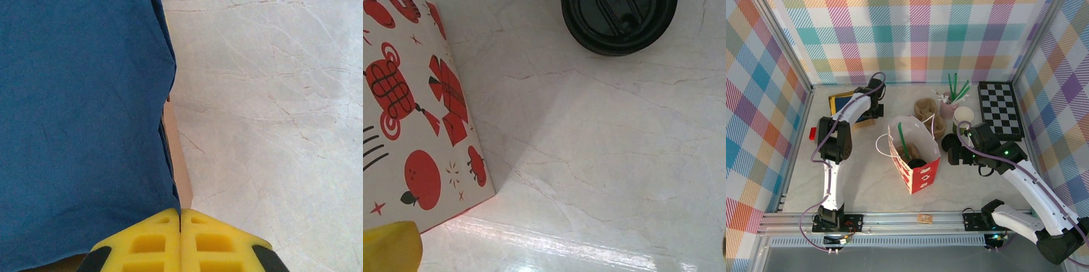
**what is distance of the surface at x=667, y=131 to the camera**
about 10.2 inches

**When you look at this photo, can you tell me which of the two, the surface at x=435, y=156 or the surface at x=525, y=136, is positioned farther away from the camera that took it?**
the surface at x=525, y=136

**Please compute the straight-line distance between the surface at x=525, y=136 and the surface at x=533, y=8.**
about 4.9 inches

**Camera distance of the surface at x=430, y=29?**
about 10.5 inches

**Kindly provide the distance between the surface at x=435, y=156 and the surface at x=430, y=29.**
about 4.8 inches

